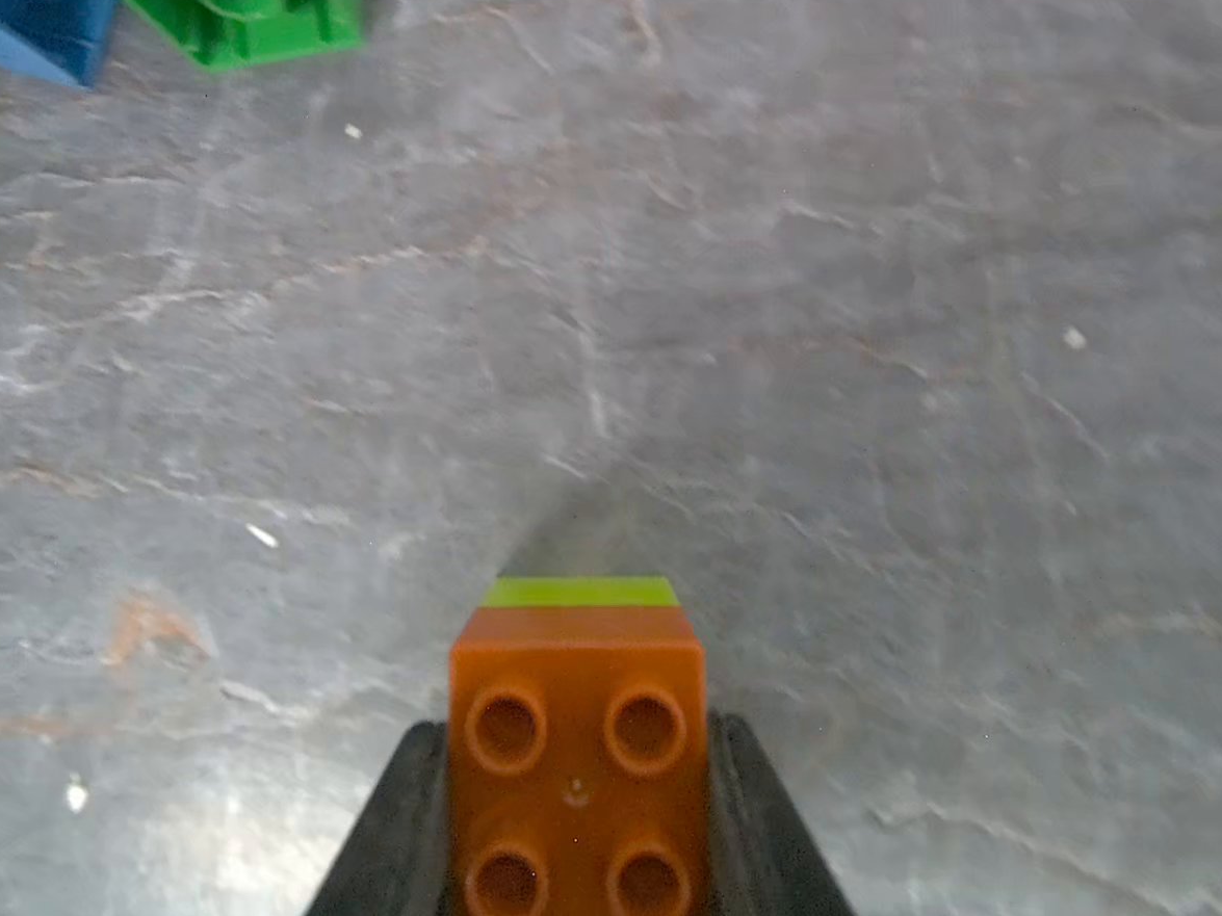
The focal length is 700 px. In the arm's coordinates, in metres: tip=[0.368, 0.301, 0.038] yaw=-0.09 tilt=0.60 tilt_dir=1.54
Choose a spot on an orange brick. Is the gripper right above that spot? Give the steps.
Orange brick: pixel (576, 801)
Where the gripper would land: (578, 756)
Offset right in the image ≈ 0.000 m
Offset up in the image ≈ 0.001 m
Image right, in the arm's axes = (cos(yaw), sin(yaw)) = (cos(-0.09), sin(-0.09)) = (0.996, -0.090)
Image up, in the arm's axes = (-sin(yaw), cos(yaw)) = (0.090, 0.996)
Move = offset right · image right + offset up · image up = 0.000 · (0.996, -0.090) + 0.001 · (0.090, 0.996) = (0.000, 0.001) m
New position = tip + move = (0.368, 0.301) + (0.000, 0.001) = (0.368, 0.302) m
Distance to move = √(0.000² + 0.001²) = 0.001 m
Lined up (within 0.02 m)? 0.001 < 0.02, so yes
